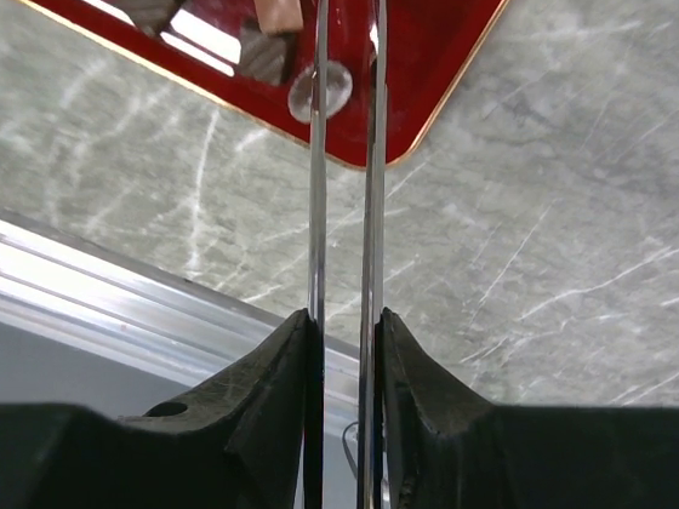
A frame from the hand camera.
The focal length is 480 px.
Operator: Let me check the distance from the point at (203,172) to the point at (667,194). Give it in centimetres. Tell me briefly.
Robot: Taking depth into account, the point at (203,172) and the point at (667,194) are 28.6 cm apart.
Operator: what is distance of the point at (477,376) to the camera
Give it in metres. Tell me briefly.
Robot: The distance between the lens and the point at (477,376) is 0.375 m.
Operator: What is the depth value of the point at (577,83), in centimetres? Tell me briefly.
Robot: The camera sees the point at (577,83) at a depth of 25.3 cm.
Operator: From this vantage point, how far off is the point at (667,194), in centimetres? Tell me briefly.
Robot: The point at (667,194) appears at a camera distance of 28.5 cm.
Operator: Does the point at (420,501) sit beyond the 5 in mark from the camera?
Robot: no
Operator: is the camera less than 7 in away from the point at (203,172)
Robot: no
